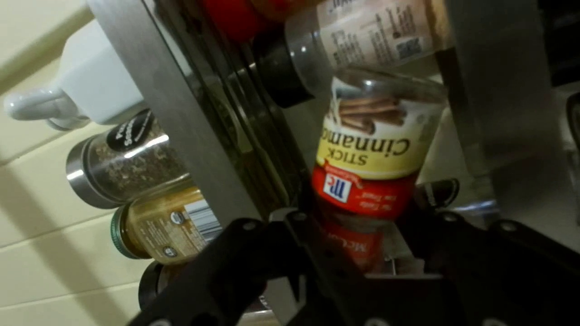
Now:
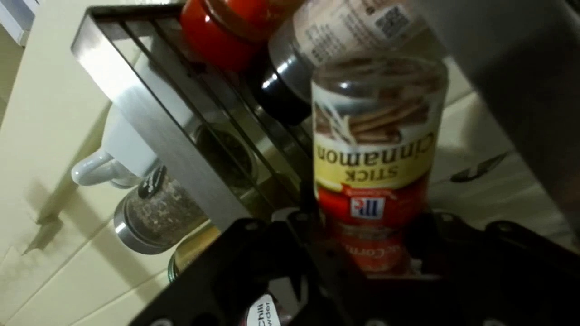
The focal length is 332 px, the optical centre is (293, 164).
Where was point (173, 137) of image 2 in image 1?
[178, 93]
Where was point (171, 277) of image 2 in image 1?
[115, 235]
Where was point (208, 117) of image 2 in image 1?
[207, 80]
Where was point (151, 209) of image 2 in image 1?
[123, 163]
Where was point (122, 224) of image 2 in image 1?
[78, 172]
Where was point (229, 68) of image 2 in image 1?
[235, 37]
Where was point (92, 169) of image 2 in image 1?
[34, 104]
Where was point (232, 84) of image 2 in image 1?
[225, 51]
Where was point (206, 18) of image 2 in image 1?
out of view
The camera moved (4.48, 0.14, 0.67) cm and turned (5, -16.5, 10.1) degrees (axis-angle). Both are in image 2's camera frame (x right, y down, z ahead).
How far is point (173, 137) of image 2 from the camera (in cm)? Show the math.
Match in image 1: (178, 93)
Lens distortion: small
Without the rotation = (178, 93) rotated by (-5, 16.5, -10.1) degrees = (271, 138)
Disparity in x = 271 - 173 = 98 px
Pixels from centre = 271 - 293 = -22 px
Depth = (focal length * move right - pixels from centre * move ahead) / disparity = (332 * 4.48 - (-22) * 0.67) / 98 = (1487.36 - (-14.74)) / 98 = 1502.1 / 98 = 15.3 cm
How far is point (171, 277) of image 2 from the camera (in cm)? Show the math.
Match in image 1: (115, 235)
Lens distortion: small
Without the rotation = (115, 235) rotated by (-5, 16.5, -10.1) degrees = (237, 278)
Disparity in x = 237 - 171 = 66 px
Pixels from centre = 237 - 293 = -56 px
Depth = (focal length * move right - pixels from centre * move ahead) / disparity = (332 * 4.48 - (-56) * 0.67) / 66 = (1487.36 - (-37.52)) / 66 = 1524.88 / 66 = 23.1 cm
